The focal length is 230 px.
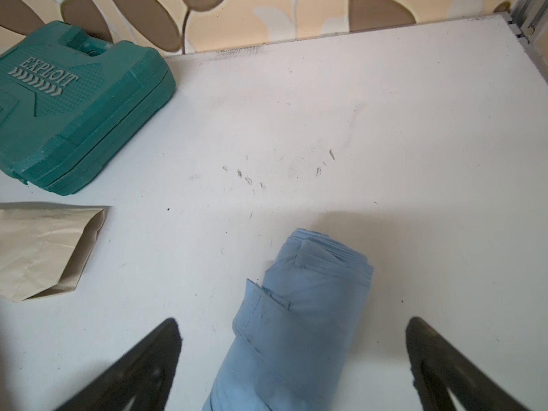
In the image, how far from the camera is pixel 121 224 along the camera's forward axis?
25.2cm

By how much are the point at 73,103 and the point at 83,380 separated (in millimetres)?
253

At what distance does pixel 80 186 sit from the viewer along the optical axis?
0.278 meters

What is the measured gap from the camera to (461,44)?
0.271 meters

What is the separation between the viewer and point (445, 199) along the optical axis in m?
0.193

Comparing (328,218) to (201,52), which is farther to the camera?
(201,52)

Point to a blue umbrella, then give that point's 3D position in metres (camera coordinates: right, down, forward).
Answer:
(305, 302), at (0.020, 0.055, 0.140)

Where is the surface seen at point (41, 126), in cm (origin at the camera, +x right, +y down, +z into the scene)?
(-24.1, -7.7, 25.7)

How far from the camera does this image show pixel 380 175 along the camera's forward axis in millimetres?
216

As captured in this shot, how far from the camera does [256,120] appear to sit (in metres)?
0.281

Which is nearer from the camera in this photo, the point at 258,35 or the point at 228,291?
the point at 228,291

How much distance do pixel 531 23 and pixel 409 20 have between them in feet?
0.513

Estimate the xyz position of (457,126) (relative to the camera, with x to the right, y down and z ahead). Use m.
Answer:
(0.189, -0.076, 0.222)

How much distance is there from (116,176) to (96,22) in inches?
10.34

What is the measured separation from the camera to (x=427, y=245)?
18.1 cm

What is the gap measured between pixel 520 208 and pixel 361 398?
0.191 metres

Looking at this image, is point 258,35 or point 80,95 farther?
point 258,35

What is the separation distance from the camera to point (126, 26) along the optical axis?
0.372 m
